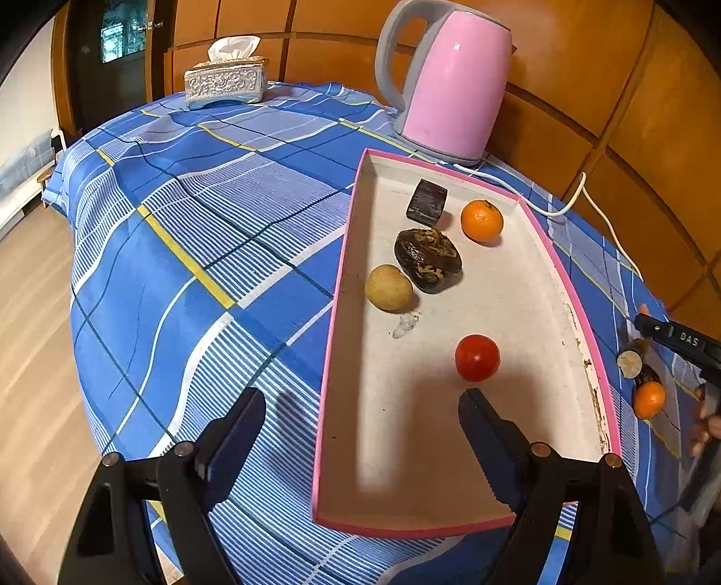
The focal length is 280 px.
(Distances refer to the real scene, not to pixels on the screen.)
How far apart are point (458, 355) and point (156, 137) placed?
0.476 meters

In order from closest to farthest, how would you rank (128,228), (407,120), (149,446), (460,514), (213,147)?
(460,514) → (149,446) → (128,228) → (213,147) → (407,120)

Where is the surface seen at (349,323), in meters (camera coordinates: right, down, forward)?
(-0.006, 0.017, 0.157)

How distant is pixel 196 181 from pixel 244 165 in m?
0.059

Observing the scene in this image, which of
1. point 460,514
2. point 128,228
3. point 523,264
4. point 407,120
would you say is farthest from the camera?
point 407,120

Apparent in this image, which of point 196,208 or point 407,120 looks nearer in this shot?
point 196,208

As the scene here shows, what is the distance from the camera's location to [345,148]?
1.074 feet

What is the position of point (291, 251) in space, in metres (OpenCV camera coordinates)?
(-0.047, -0.028, 0.188)

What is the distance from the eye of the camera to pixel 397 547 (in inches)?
4.16

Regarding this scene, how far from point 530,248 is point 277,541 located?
1.059 ft

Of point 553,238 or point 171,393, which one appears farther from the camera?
point 553,238

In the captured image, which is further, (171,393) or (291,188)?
(291,188)

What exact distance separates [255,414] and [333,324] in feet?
0.167

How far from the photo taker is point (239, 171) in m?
0.256

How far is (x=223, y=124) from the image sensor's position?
35.6cm

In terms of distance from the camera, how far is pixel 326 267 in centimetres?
18.5

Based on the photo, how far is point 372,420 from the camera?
0.126 meters

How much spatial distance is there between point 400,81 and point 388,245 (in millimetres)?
485

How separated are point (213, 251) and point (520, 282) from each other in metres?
0.246

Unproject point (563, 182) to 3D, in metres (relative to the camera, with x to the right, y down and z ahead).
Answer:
(0.391, -0.221, 0.414)

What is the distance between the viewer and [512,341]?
0.577 ft

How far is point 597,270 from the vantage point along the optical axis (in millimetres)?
306

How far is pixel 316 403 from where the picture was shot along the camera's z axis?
13.0 cm
